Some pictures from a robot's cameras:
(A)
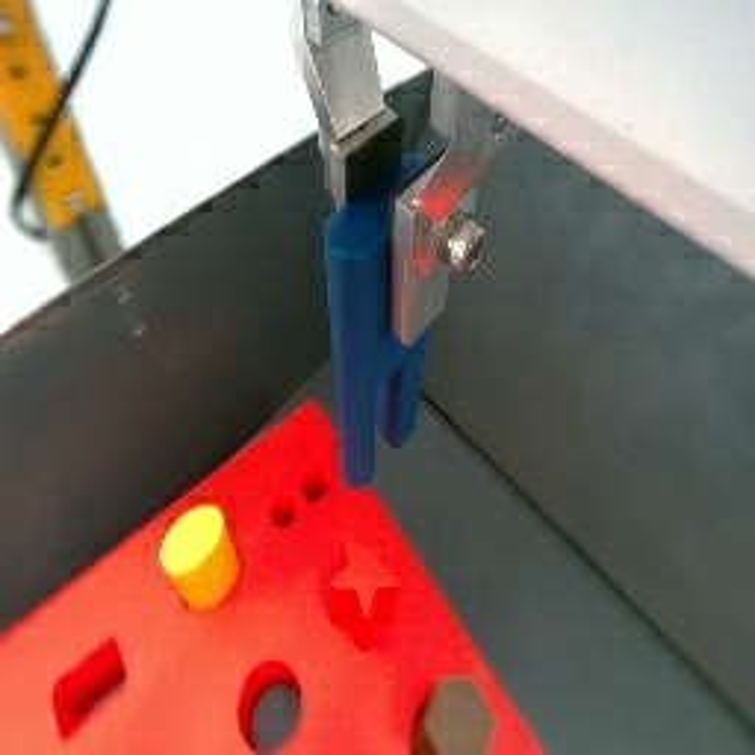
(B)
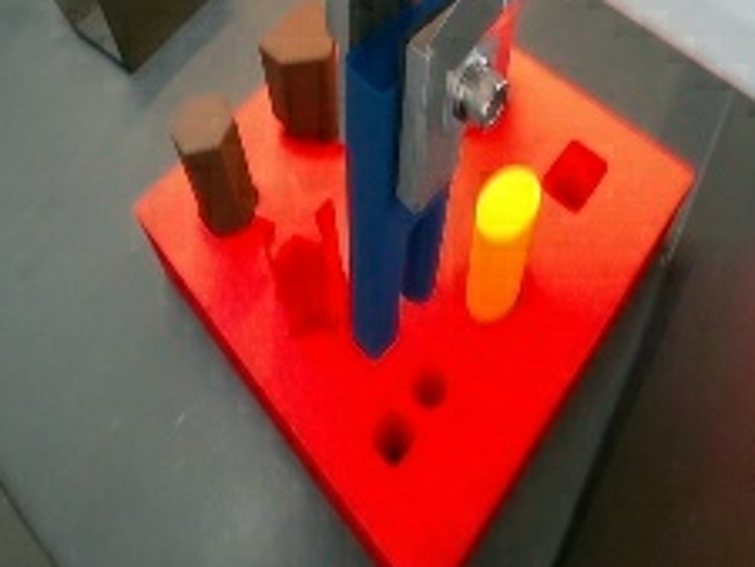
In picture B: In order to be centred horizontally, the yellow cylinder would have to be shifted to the left.
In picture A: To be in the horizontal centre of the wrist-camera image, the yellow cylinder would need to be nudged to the right.
